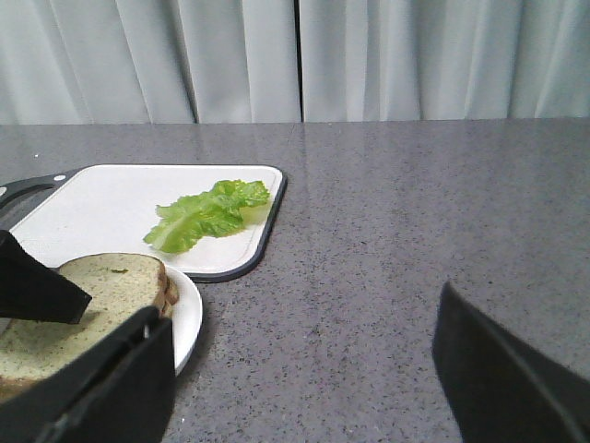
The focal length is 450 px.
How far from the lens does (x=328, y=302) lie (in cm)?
40.7

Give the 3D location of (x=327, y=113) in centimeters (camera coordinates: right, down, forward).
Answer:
(6.2, -17.0, 78.9)

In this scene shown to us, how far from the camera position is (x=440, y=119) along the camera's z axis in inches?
30.15

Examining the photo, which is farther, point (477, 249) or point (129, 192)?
point (129, 192)

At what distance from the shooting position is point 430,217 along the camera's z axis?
514mm

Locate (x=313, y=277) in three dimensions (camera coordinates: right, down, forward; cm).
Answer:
(2.1, 6.4, 43.7)

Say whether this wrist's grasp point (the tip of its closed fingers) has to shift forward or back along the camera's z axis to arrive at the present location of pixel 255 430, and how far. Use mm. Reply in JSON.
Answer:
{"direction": "forward", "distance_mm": 190}

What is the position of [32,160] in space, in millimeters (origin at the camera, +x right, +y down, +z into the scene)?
(-413, -81, 729)

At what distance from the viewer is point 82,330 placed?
344 mm

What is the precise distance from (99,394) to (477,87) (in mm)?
760

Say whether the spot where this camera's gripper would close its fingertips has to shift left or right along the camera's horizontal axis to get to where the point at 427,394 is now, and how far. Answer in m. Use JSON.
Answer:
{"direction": "right", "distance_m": 0.092}

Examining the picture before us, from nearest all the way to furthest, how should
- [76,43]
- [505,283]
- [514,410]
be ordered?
[514,410]
[505,283]
[76,43]

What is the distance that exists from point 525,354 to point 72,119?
924mm

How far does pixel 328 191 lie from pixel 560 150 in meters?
0.335

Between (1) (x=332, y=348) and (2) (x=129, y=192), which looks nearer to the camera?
(1) (x=332, y=348)

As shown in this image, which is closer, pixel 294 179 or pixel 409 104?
pixel 294 179

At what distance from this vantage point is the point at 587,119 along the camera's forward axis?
28.39 inches

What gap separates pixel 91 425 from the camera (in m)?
0.076

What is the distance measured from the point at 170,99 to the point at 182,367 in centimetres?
58.3

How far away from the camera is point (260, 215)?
530 mm

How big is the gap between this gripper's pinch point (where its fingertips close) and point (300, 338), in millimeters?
266

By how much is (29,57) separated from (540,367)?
0.939 metres

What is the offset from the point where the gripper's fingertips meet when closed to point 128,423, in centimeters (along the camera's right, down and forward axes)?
(-3.5, 1.0, -2.6)

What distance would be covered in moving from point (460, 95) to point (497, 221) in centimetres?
32.1

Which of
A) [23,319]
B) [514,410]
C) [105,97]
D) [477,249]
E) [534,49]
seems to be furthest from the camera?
[105,97]

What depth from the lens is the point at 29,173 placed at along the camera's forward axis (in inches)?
26.98

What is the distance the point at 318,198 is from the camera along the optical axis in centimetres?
56.8
